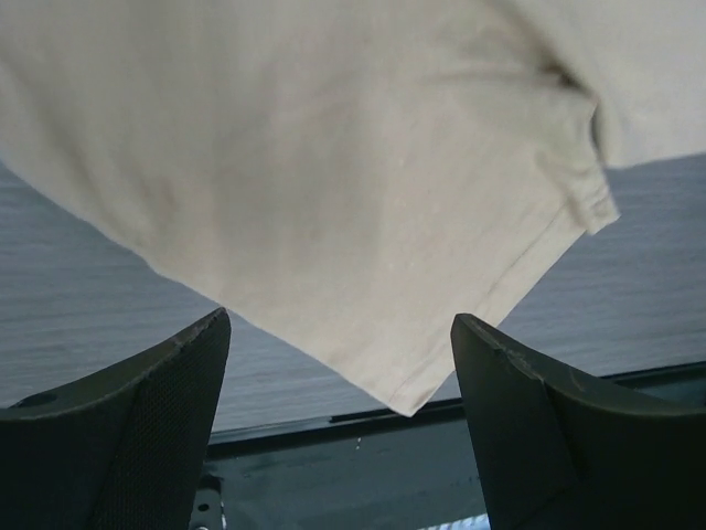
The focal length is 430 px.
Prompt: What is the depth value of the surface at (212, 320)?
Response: Roughly 5.3 inches.

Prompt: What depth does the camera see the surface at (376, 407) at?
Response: Roughly 10.4 inches.

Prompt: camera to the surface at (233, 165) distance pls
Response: Roughly 7.1 inches.

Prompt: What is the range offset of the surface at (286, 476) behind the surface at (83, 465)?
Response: Roughly 7.9 inches.

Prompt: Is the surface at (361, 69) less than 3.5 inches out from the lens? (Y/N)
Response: N.

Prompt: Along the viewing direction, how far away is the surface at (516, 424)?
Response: Roughly 3.7 inches.

